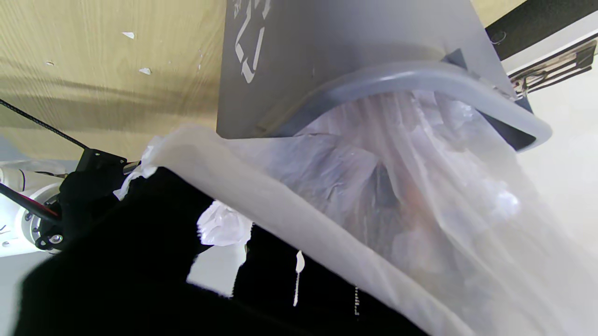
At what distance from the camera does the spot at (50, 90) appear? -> about 43.4cm
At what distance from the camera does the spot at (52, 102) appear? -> about 46.5cm
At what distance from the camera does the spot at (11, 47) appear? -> about 33.8cm
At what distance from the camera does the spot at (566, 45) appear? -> about 32.5cm
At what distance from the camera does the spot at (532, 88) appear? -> about 35.7cm
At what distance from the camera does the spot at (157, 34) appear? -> about 34.6cm
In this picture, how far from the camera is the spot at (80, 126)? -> about 56.0cm
